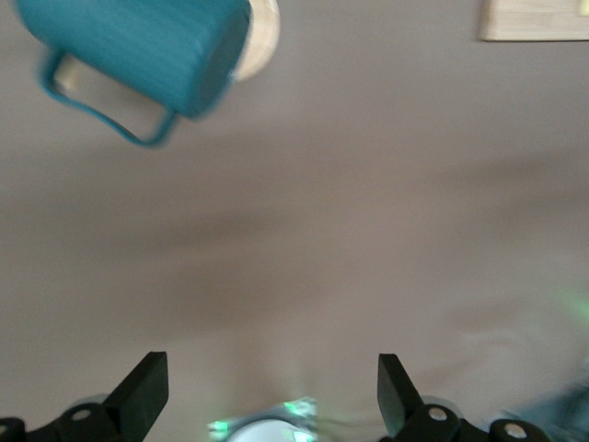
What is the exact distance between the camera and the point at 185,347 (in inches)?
22.40

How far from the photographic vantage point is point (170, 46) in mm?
205

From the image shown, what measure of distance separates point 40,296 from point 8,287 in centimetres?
3.7

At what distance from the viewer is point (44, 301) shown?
478 millimetres

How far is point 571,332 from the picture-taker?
0.862m

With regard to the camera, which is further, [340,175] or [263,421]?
[263,421]

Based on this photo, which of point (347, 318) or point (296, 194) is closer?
point (296, 194)

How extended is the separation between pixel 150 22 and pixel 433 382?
838 mm

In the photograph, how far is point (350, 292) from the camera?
2.037ft

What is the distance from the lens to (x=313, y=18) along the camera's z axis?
1.447 ft

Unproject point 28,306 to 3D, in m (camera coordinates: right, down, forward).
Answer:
(-0.360, 0.109, 0.474)

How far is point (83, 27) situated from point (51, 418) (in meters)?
0.599

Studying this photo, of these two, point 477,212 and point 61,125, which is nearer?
point 61,125

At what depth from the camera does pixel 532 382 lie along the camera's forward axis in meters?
0.896

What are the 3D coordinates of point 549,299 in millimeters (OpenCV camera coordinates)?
(564, 167, 789)

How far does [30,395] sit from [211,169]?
433 millimetres

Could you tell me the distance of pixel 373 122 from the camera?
51.3 centimetres

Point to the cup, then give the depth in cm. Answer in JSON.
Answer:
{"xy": [138, 55], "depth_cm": 20.8}
